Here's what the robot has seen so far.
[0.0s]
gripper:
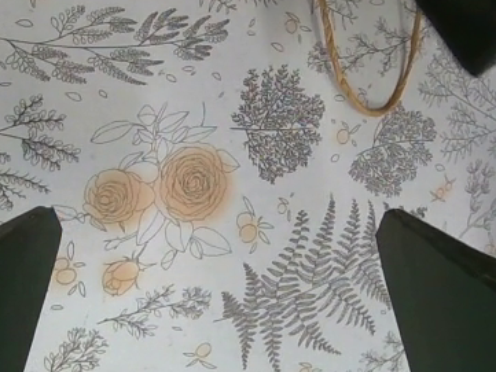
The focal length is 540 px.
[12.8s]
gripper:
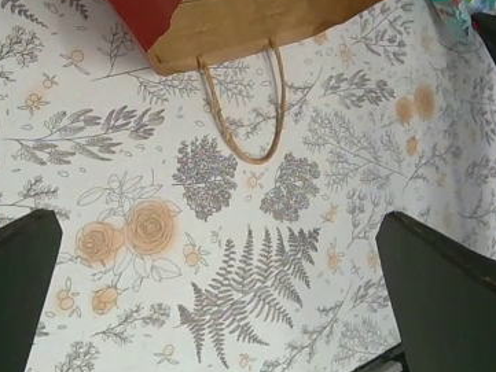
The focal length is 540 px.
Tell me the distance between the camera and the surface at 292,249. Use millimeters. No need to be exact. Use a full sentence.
Relative to the camera, the surface at 292,249 sits at a depth of 467 millimeters.

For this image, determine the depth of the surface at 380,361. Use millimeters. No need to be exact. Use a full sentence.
Looking through the camera, the surface at 380,361 is about 553 millimeters away.

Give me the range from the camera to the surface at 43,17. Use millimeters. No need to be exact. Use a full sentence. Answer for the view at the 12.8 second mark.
Seen from the camera, the surface at 43,17 lies at a depth of 324 millimeters.

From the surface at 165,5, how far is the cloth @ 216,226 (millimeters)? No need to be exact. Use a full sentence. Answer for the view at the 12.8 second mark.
The distance from the surface at 165,5 to the cloth @ 216,226 is 204 millimeters.

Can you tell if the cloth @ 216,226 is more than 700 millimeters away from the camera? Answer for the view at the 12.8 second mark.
No

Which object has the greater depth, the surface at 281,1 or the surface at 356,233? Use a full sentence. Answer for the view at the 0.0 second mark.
Between the surface at 281,1 and the surface at 356,233, the object deeper in the scene is the surface at 356,233.

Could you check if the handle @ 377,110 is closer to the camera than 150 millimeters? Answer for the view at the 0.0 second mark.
No

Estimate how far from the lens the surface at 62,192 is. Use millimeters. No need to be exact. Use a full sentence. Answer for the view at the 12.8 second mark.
The surface at 62,192 is at a depth of 337 millimeters.

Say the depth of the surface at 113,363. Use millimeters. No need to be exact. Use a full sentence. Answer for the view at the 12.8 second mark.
As far as I can tell, the surface at 113,363 is 364 millimeters from the camera.

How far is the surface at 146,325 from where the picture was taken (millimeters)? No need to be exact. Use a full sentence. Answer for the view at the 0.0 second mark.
The image puts the surface at 146,325 at a depth of 272 millimeters.

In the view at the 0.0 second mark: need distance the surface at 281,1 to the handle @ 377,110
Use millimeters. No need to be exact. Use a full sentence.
The distance separating the surface at 281,1 and the handle @ 377,110 is roughly 92 millimeters.

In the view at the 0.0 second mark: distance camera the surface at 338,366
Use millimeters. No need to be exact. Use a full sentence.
The camera depth at the surface at 338,366 is 343 millimeters.

